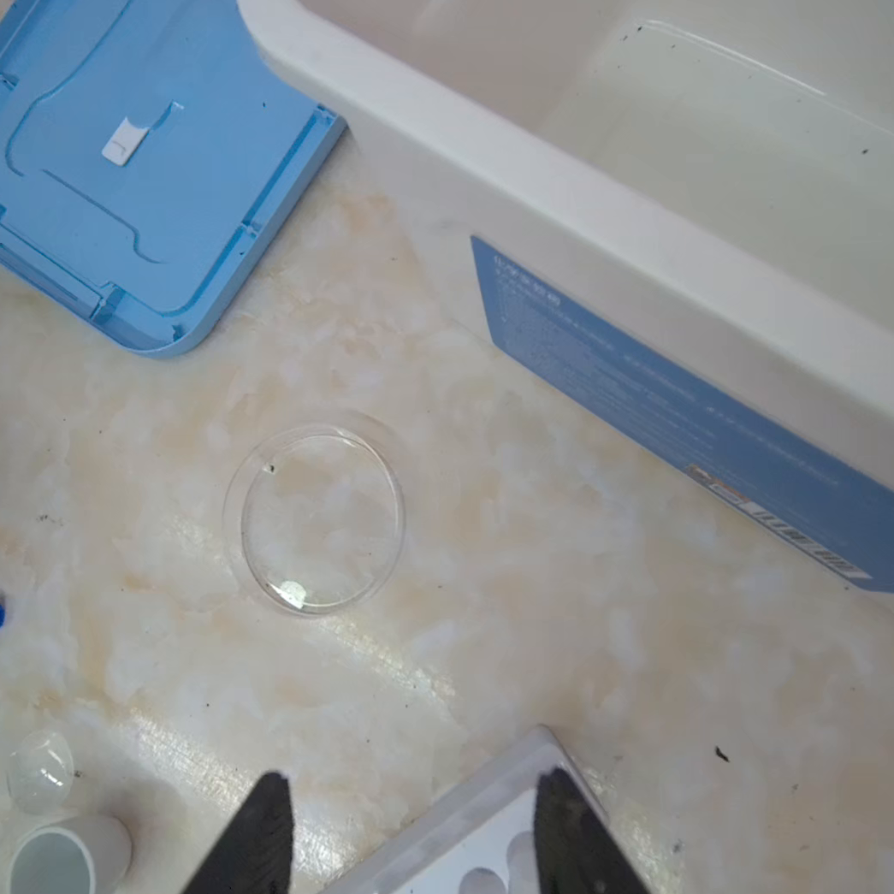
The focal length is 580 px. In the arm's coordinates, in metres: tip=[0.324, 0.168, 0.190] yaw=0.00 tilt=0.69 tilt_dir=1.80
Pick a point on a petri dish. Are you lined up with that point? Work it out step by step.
Petri dish: pixel (316, 518)
Going straight down, the gripper lands at: (475, 674)
Gap right in the image ≈ -0.079 m
Gap up in the image ≈ 0.071 m
Image right, in the arm's axes = (cos(yaw), sin(yaw)) = (cos(0.00), sin(0.00)) = (1.000, 0.000)
Image up, in the arm's axes = (-sin(yaw), cos(yaw)) = (0.000, 1.000)
Move = gap right × image right + gap up × image up = -0.079 × (1.000, 0.000) + 0.071 × (0.000, 1.000) = (-0.079, 0.071) m
Target = tip + move = (0.324, 0.168) + (-0.079, 0.071) = (0.245, 0.239) m
Length of the move = √((-0.079)² + 0.071²) = 0.106 m
Lined up (within 0.02 m)? 0.106 ≥ 0.02, so no
